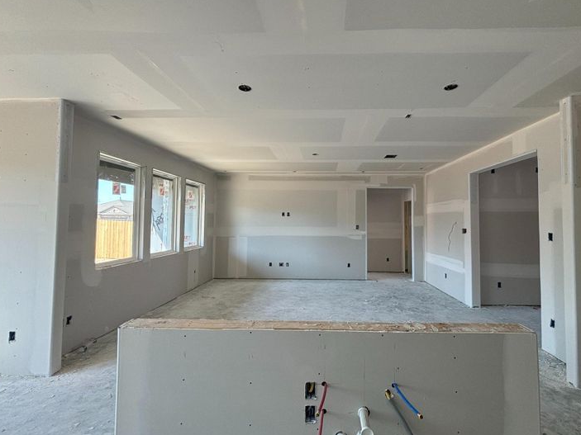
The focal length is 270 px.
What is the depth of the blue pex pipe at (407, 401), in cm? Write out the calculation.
Edges: (391, 383), (421, 419)
Real size ≈ 20.7 cm
Apparent size = √((421 - 391)² + (419 - 383)²) = 47 px
Depth = focal length × real size / apparent size = 270 × 20.7 / 47 = 118.9 cm
